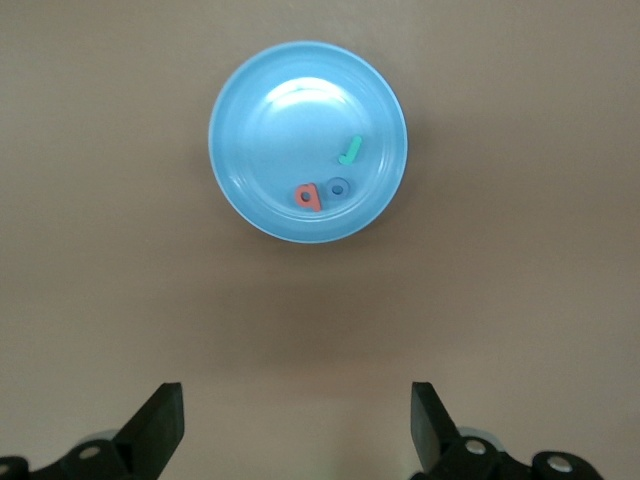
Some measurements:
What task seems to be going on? The gripper may be picking up or placing small letter-shaped pieces on a plate, though no motion is visible.
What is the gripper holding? Nothing; it's open and empty.
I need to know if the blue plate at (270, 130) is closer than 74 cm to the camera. yes
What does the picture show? A round blue plate with three small letter-like pieces, one red, one green and one blue, sits on a plain beige-brown surface, with two black gripper fingers at the bottom edge.
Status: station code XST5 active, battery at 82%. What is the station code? The station code is XST5.
